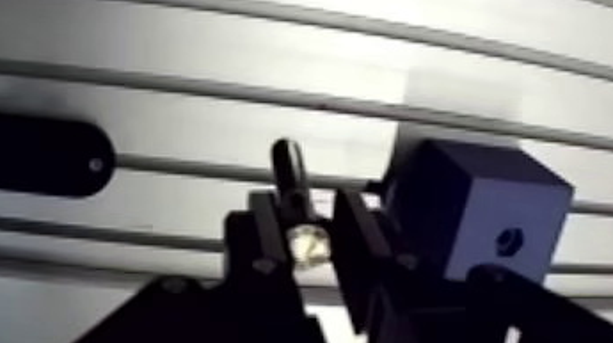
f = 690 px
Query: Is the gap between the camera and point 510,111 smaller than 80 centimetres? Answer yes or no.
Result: Yes.
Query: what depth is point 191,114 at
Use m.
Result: 0.394
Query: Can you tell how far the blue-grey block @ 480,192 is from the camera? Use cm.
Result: 37.3
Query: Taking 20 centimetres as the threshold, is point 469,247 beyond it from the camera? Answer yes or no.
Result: Yes.
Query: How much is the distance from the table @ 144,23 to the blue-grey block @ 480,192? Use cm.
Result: 21.0
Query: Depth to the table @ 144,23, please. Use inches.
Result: 14.5
